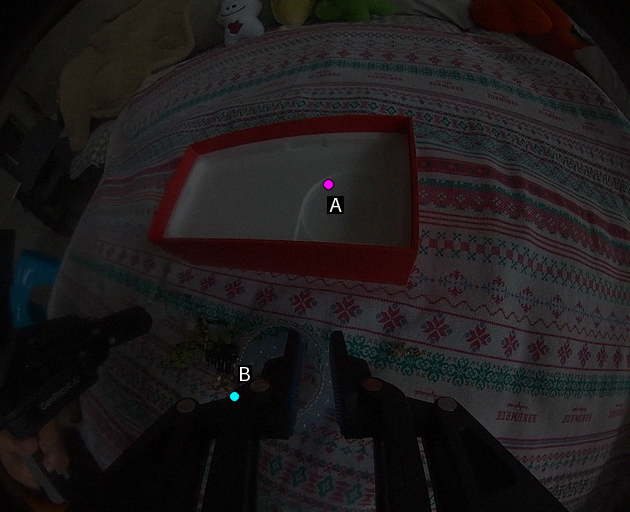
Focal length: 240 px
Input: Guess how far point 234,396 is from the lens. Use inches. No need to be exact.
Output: Somewhere near 3 in.
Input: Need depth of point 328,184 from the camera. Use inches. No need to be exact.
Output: It's 6 in away.
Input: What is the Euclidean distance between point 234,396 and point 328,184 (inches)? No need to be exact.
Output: My estimate is 5 in.
